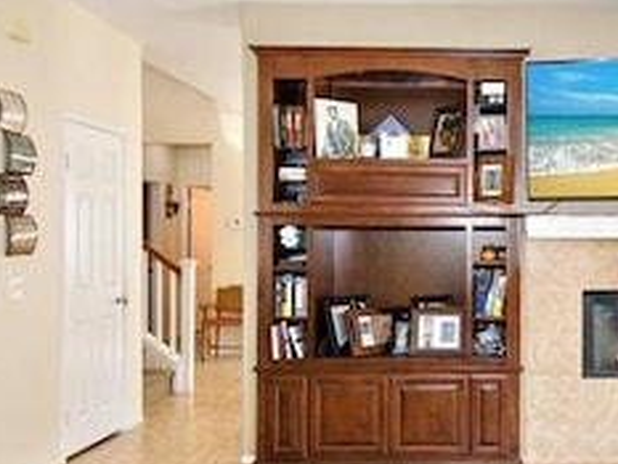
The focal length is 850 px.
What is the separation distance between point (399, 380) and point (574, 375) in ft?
3.57

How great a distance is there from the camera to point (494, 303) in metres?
5.21

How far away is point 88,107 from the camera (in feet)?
20.0

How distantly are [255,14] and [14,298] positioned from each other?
7.14 feet

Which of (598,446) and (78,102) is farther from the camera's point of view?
(78,102)

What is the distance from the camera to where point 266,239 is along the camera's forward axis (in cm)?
545

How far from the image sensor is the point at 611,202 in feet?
16.8

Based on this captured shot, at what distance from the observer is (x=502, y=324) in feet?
17.0

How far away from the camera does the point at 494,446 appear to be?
5073 millimetres

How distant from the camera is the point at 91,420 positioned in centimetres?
615

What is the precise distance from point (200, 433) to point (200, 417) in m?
0.60

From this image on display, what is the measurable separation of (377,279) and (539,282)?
1.09 meters

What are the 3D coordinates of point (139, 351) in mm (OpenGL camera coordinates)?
(-1229, -919, -6894)

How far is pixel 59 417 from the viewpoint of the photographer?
18.6 ft

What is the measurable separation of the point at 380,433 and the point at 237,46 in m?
3.34

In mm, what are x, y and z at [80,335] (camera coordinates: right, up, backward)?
(-1432, -689, -6028)

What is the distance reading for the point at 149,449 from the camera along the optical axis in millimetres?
6033

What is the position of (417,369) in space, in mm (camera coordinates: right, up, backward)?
(673, -843, -5155)

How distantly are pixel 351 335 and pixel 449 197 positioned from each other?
1059 mm
